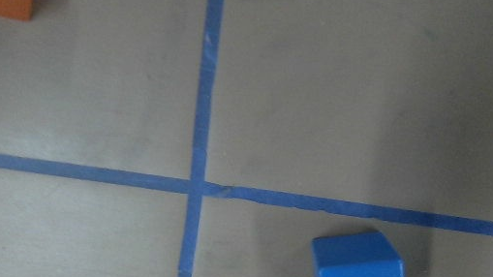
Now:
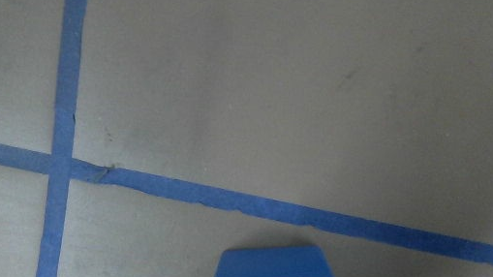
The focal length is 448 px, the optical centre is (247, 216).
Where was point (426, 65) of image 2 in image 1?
[454, 103]
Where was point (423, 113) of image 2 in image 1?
[453, 136]
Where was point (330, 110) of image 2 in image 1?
[387, 138]
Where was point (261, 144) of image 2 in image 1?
[338, 164]
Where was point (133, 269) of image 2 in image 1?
[248, 256]
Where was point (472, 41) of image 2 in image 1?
[486, 84]
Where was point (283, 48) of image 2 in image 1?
[353, 98]
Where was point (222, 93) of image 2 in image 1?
[310, 130]
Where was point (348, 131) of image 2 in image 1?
[400, 151]
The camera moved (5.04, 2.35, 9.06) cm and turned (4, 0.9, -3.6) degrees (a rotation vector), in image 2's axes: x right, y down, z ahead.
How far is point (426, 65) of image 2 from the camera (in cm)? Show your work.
Same point in image 1: (454, 103)
Lens distortion: small
Corrected for the turn = (454, 103) rotated by (-4, -0.9, 3.6) degrees = (448, 149)
Parallax in y = 149 - 65 = 84 px
Pixels from centre = 149 - 216 = -67 px
Depth = (focal length · move down - pixels from centre · move ahead) / parallax = (448 · 2.35 - (-67) · 9.06) / 84 = (1052.8 - (-607.02)) / 84 = 1659.82 / 84 = 19.8 cm
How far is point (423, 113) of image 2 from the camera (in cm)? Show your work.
Same point in image 1: (453, 136)
Lens distortion: small
Corrected for the turn = (453, 136) rotated by (-4, -0.9, 3.6) degrees = (446, 181)
Parallax in y = 181 - 113 = 68 px
Pixels from centre = 181 - 216 = -35 px
Depth = (focal length · move down - pixels from centre · move ahead) / parallax = (448 · 2.35 - (-35) · 9.06) / 68 = (1052.8 - (-317.1)) / 68 = 1369.9 / 68 = 20.1 cm
